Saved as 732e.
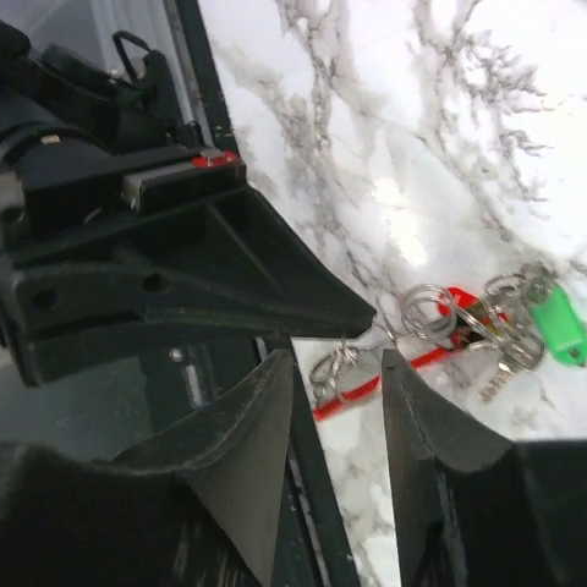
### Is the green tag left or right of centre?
Right

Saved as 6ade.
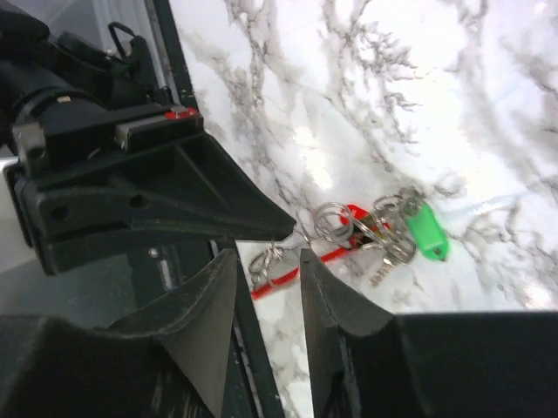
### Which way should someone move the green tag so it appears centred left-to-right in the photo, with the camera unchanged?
Left

